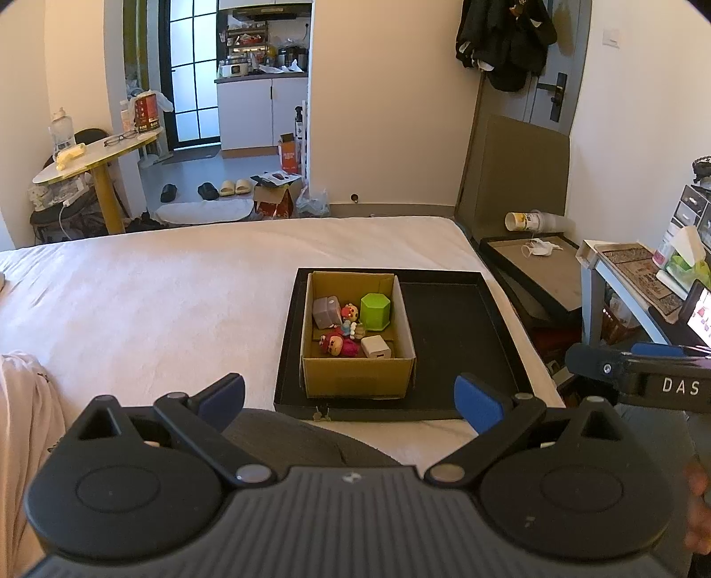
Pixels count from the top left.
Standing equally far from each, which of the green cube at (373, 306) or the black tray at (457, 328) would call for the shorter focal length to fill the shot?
the black tray
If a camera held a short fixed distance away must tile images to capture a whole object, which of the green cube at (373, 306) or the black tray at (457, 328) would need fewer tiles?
the green cube
